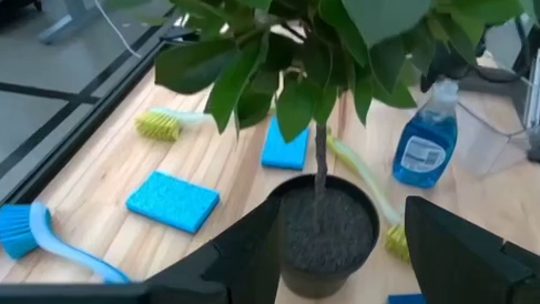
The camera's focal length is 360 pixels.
**Question:** To make space for a caption beside the blue brush located at (24, 222), away from the small blue bottle located at (428, 138), should the image be padded on the right or left edge?
**Answer:** Left.

**Question:** Rotate the picture 90 degrees clockwise: which edge, top or bottom, is the dish brush located at (396, 243) now closer to?
**Answer:** Bottom.

**Question:** If the small blue bottle located at (428, 138) and the blue sponge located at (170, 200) exchange spots in this image, where does the blue sponge sit relative to the small blue bottle located at (428, 138), left or right?
**Answer:** Right.

**Question:** To crop this photo so the blue sponge stays in but the blue brush located at (24, 222) is cut off, which side should I trim from, left or right?
**Answer:** Left.

**Question:** If y grows downward from the top of the photo, does the small blue bottle located at (428, 138) have a smaller y than the blue brush located at (24, 222)?
**Answer:** Yes.

**Question:** If you crop this photo a little at a time from the top edge, which of the small blue bottle located at (428, 138) or the blue sponge gets cut off first?
**Answer:** The small blue bottle.

